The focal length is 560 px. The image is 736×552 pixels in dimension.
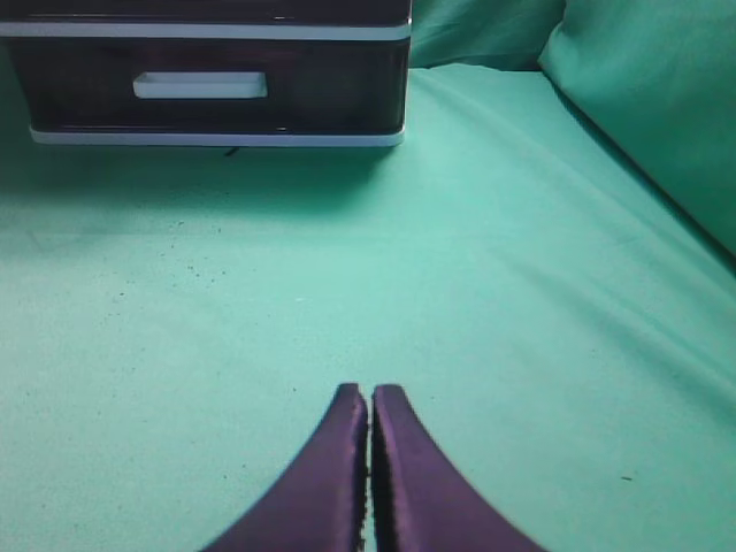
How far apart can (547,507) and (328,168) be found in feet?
1.01

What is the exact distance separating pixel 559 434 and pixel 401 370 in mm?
83

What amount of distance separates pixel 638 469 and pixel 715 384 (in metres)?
0.08

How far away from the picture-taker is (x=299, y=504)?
73mm

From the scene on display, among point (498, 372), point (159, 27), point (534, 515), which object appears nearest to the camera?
point (534, 515)

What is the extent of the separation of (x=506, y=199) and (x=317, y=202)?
0.477 ft

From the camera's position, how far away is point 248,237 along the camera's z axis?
0.39 metres

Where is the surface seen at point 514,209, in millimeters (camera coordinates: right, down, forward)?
(109, -34, 426)

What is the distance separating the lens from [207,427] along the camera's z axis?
0.893ft

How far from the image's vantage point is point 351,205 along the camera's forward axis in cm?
42.7

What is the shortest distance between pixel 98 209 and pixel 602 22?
1.622 ft

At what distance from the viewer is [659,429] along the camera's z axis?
0.904ft

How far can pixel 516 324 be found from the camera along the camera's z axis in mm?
330

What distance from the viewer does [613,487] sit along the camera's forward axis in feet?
0.83

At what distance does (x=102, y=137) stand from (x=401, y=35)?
0.26 m

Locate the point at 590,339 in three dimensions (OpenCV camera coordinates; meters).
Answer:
(0.125, 0.048, 0.322)

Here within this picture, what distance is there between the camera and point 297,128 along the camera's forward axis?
1.564ft

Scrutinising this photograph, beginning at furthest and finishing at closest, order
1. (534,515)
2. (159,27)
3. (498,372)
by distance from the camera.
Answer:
(159,27) → (498,372) → (534,515)

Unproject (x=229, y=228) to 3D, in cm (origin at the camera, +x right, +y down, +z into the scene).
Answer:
(-10.0, -1.9, 39.9)

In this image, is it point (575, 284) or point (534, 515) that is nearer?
point (534, 515)

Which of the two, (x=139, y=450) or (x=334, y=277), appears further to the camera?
(x=334, y=277)

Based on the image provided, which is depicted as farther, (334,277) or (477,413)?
(334,277)

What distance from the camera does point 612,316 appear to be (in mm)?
337
